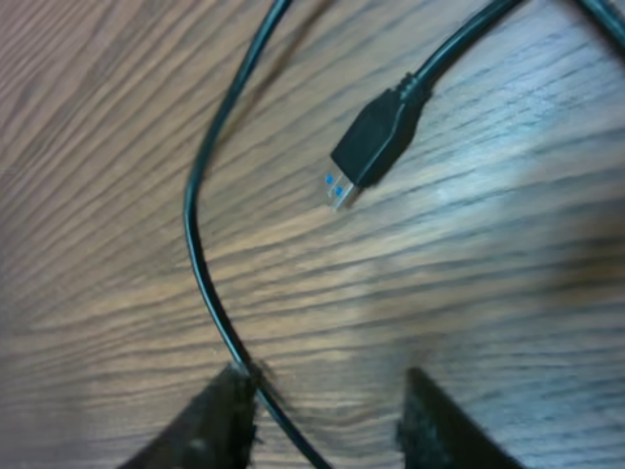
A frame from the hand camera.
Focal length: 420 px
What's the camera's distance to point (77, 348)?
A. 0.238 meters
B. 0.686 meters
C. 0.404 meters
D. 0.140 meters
A. 0.238 meters

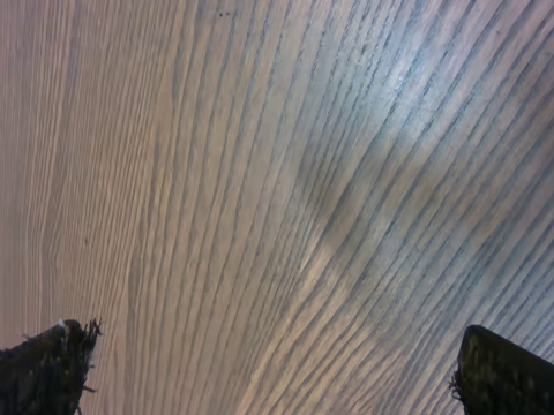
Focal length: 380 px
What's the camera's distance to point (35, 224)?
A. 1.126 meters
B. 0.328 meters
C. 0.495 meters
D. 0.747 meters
B. 0.328 meters

